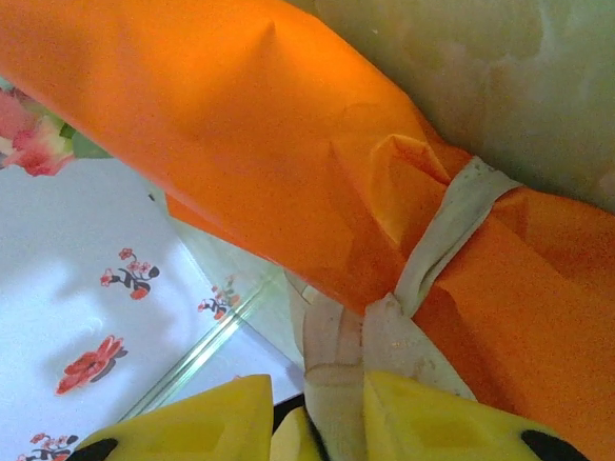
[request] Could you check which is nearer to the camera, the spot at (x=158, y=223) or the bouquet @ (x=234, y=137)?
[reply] bouquet @ (x=234, y=137)
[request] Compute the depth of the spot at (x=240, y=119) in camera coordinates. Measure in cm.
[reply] 11.4
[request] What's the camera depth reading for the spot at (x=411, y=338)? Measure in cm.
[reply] 10.6
